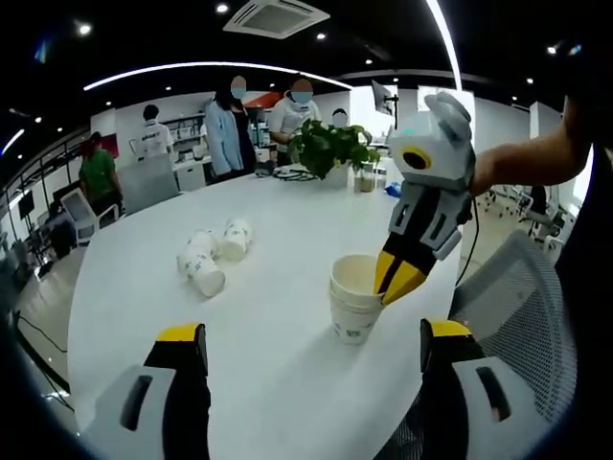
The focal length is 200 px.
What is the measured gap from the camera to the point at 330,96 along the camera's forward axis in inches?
220.40

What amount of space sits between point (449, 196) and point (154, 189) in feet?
5.336

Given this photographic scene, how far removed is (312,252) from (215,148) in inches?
52.73

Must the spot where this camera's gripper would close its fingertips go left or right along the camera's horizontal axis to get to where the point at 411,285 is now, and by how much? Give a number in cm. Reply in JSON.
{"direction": "right", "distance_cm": 9.4}

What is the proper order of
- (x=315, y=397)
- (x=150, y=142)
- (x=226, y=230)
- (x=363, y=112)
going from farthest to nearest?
1. (x=363, y=112)
2. (x=150, y=142)
3. (x=226, y=230)
4. (x=315, y=397)

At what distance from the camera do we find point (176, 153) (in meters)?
3.879

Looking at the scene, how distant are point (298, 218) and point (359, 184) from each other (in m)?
0.376

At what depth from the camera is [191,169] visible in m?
2.340

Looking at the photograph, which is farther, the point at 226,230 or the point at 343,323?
the point at 226,230

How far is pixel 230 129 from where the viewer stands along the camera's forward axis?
1319mm

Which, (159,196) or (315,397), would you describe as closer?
(315,397)

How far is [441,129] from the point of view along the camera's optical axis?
123 millimetres

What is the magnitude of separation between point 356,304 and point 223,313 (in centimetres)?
22.0

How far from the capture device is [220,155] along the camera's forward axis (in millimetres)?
1360

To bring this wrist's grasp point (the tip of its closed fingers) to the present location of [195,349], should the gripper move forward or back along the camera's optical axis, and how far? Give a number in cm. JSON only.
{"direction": "back", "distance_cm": 5.5}

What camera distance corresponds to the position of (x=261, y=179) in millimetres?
1080

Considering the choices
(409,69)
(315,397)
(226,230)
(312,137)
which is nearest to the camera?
(315,397)

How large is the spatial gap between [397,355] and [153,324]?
0.388 meters

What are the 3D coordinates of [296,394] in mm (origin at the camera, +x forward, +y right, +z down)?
(177, -17, 190)

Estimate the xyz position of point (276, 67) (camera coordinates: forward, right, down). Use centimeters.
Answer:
(337.7, -77.6, -358.3)

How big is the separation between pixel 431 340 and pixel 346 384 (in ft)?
0.572

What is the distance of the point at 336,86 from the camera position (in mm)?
5284

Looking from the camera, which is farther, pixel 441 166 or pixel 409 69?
pixel 409 69

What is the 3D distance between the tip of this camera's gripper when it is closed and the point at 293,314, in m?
0.186

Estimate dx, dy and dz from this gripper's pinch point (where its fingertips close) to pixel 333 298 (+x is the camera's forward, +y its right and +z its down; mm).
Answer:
(79, 26, 22)

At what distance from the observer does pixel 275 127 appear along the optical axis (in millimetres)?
1496

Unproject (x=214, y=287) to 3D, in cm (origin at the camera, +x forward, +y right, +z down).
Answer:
(31.6, -17.1, 10.1)
